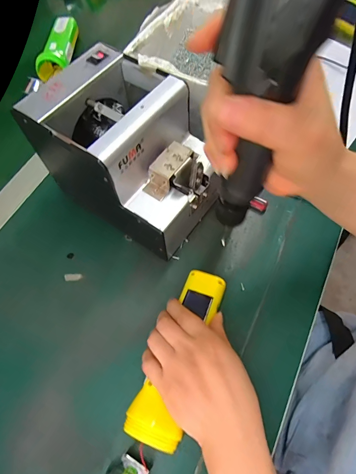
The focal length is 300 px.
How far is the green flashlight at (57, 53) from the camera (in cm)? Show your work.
Edge pixels: (73, 18), (42, 81)
Real span ≈ 12.9 cm
Apparent span = √((73 − 42)² + (81 − 18)²) = 70 px
Depth = focal length × real span ÷ apparent span = 300 × 12.9 ÷ 70 = 55.3 cm
